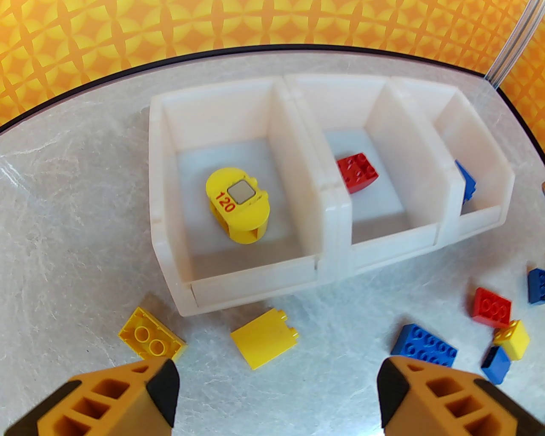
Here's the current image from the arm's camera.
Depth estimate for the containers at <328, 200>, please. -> It's 18.6 centimeters away.
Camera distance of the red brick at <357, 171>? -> Close to 26.3 centimeters.
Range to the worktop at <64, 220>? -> Roughly 24.6 centimeters from the viewpoint.
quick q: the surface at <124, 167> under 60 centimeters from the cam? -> yes
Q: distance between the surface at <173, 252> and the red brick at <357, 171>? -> About 18.2 centimeters.
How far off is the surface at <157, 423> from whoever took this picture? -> Its depth is about 6.7 centimeters.
